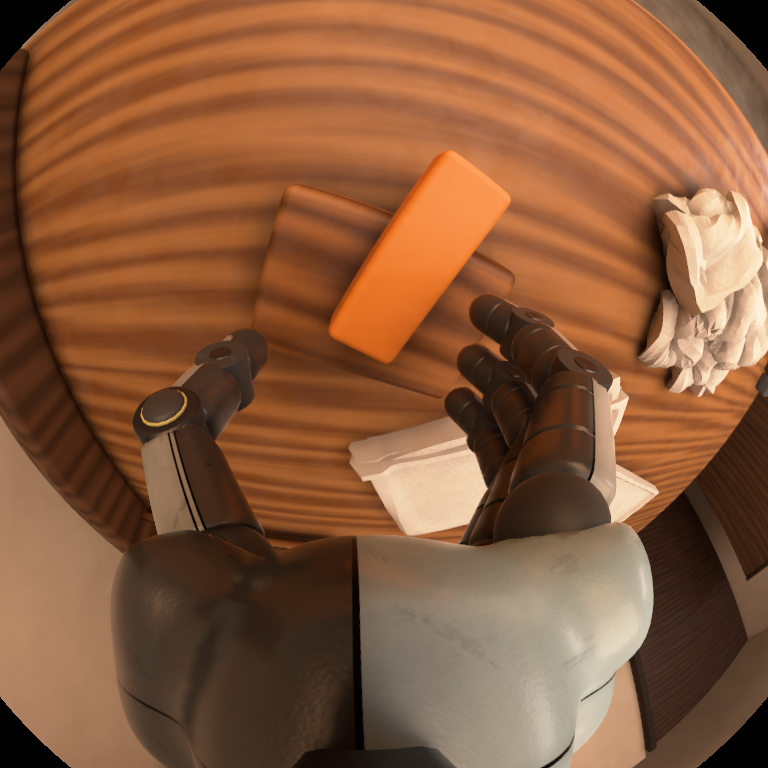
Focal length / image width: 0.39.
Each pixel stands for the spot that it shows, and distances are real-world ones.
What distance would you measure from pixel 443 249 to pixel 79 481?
1.969 ft

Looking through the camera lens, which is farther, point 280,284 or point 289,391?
point 289,391

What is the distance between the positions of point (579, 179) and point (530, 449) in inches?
10.85

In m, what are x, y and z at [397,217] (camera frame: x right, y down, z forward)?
(0.008, -0.094, 0.150)

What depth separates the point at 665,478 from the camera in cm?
56.7

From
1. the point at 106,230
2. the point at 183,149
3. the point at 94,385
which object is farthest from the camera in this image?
the point at 94,385

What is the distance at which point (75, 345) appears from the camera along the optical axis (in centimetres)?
25.1

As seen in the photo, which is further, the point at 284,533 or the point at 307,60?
the point at 284,533

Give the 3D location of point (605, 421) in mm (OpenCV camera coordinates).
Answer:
(57, 10, 62)

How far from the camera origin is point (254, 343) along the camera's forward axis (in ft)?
0.454

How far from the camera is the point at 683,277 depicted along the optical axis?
189 mm

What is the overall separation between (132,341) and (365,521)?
1.511ft

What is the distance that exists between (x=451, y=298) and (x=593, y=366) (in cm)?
13.7

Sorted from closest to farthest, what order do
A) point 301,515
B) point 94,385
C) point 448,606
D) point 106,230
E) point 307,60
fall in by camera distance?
point 448,606 → point 307,60 → point 106,230 → point 94,385 → point 301,515

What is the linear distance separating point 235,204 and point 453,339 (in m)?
0.214

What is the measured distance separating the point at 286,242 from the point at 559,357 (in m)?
0.175

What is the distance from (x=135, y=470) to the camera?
41.1 centimetres

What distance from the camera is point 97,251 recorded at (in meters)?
0.191

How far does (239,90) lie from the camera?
133 millimetres

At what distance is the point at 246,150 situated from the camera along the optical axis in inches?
6.64

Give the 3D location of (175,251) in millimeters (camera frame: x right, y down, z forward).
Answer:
(-194, -123, 211)

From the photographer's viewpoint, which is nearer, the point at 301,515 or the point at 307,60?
the point at 307,60

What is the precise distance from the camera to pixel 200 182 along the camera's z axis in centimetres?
17.8
